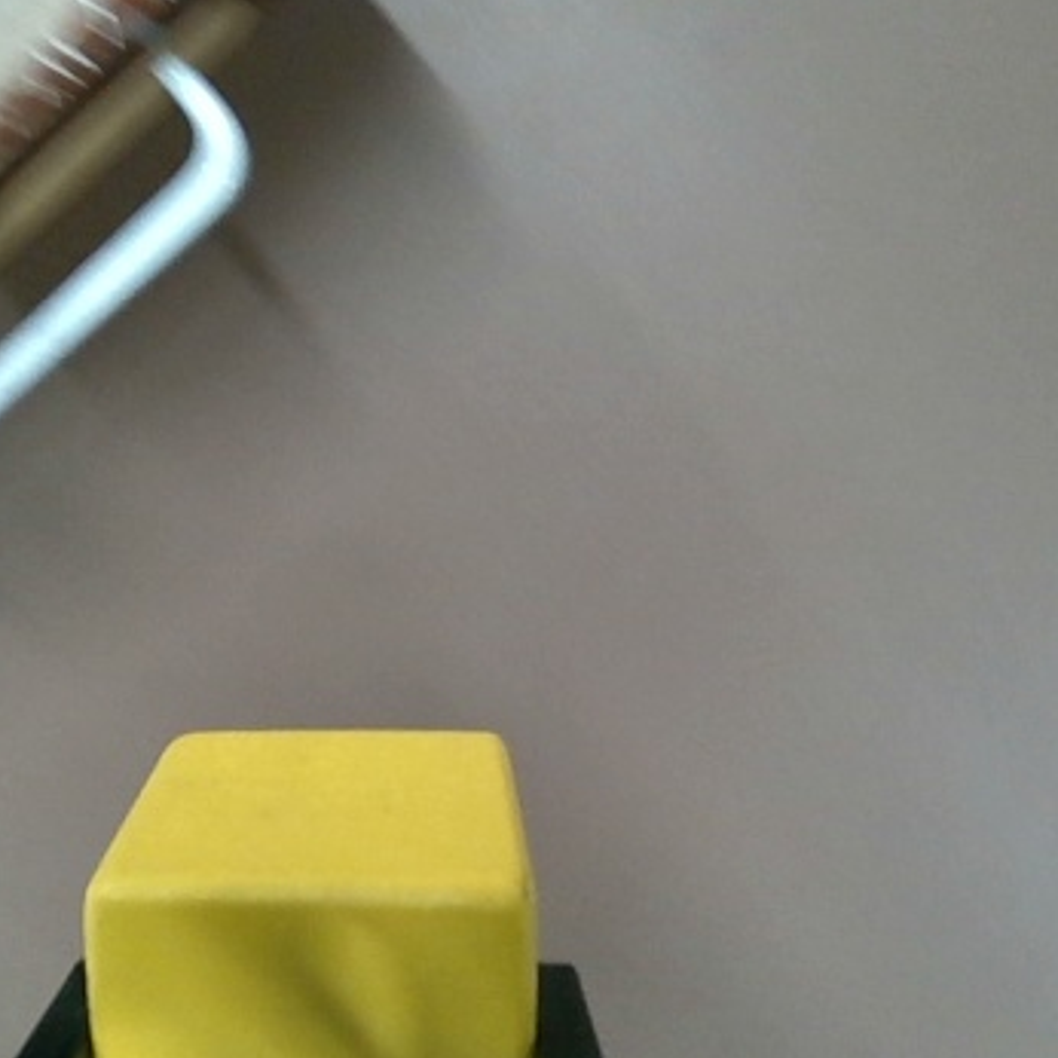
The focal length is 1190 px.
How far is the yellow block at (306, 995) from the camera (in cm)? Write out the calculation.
Physical size ≈ 4.9 cm
Edges: (90, 995), (533, 995)
Size in pixels = 533 - 90 = 443 px
Depth = focal length * physical size / size in pixels = 1190 * 4.9 / 443 = 13.2 cm
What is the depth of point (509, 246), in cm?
44.0
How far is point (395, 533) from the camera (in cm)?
46.7
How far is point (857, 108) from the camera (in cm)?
42.2
